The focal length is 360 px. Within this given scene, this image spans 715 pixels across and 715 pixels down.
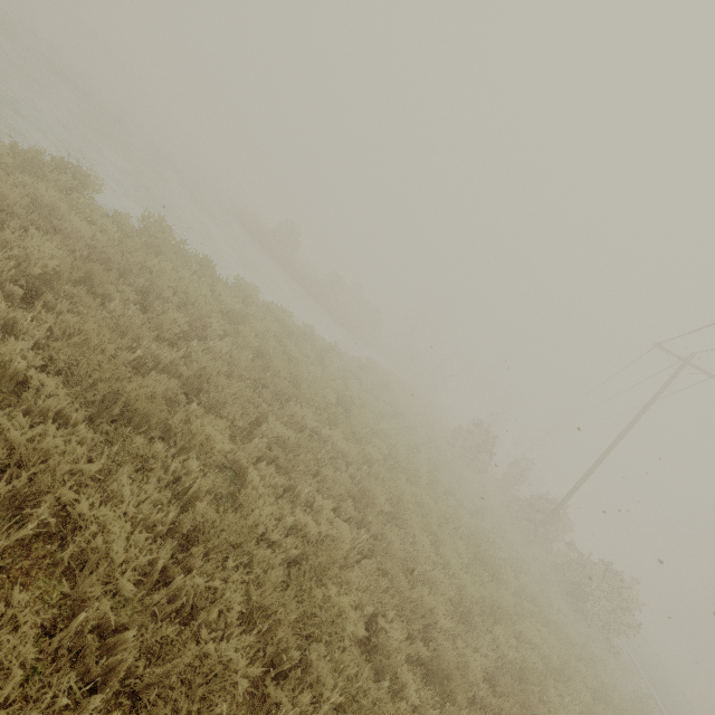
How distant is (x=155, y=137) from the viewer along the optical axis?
25.0 meters

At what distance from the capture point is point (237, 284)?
11047 millimetres

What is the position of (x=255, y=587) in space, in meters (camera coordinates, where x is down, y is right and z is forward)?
(2.15, -0.96, 3.35)

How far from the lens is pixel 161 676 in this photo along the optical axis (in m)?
2.54

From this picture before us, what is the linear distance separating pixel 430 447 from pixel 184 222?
1401 cm

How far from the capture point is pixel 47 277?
440 cm

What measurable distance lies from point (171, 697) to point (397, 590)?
351 cm

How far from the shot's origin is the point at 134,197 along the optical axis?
456 inches

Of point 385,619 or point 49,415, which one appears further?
point 385,619

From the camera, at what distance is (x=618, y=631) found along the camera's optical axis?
46.9 feet

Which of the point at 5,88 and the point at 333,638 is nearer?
the point at 333,638

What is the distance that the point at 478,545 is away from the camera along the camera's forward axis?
1027 centimetres

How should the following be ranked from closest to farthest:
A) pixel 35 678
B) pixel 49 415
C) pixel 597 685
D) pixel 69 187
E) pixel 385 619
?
pixel 35 678, pixel 49 415, pixel 385 619, pixel 69 187, pixel 597 685

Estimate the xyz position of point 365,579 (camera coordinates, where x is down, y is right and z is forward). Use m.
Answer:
(3.07, 0.12, 4.96)

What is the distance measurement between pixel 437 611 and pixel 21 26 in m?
28.7

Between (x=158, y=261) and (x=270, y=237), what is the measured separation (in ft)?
76.4

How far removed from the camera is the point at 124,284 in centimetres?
660

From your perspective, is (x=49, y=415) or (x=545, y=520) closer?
(x=49, y=415)

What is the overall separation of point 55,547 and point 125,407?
5.76ft

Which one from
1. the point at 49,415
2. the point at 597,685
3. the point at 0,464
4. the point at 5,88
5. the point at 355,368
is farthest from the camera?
the point at 355,368

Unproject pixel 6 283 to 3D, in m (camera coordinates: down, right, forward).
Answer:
(-0.86, -4.05, 4.12)
